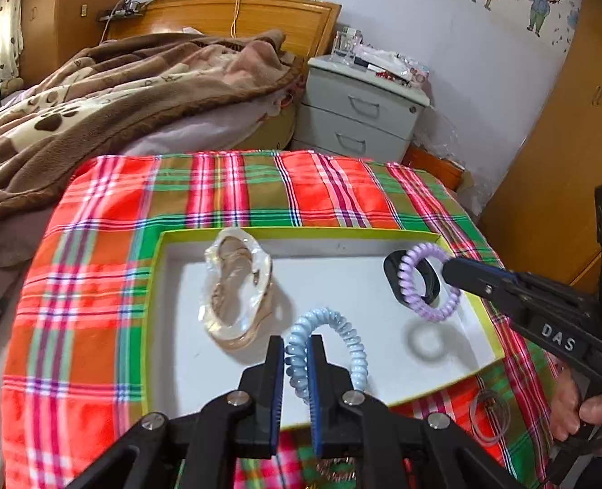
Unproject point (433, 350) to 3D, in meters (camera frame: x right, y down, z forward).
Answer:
(0.119, 0.091, 0.215)

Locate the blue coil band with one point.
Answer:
[324, 340]

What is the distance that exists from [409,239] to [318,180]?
13.4 centimetres

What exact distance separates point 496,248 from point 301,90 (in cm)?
107.8

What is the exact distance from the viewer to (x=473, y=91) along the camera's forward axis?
0.986 metres

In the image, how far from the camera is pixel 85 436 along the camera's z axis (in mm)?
107

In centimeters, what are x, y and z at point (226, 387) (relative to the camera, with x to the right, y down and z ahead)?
(-4.9, 9.3, 16.1)

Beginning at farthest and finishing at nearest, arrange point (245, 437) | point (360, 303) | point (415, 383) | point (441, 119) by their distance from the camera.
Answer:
point (441, 119) > point (360, 303) > point (415, 383) > point (245, 437)

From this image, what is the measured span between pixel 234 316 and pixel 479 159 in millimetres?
1454

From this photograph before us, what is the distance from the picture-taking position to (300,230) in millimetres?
239

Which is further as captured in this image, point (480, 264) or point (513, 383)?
point (513, 383)

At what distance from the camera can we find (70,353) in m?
0.143

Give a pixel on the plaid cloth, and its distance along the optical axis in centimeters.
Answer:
(86, 277), 18.9 centimeters

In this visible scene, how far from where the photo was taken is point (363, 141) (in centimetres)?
89.3

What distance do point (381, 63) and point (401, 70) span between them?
7.7 centimetres

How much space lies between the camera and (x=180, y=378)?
0.517 ft

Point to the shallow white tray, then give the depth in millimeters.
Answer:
(324,250), 258 millimeters

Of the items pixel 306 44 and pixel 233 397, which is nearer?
pixel 233 397

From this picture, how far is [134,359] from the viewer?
6.24 inches

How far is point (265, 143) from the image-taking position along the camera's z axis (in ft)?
2.660
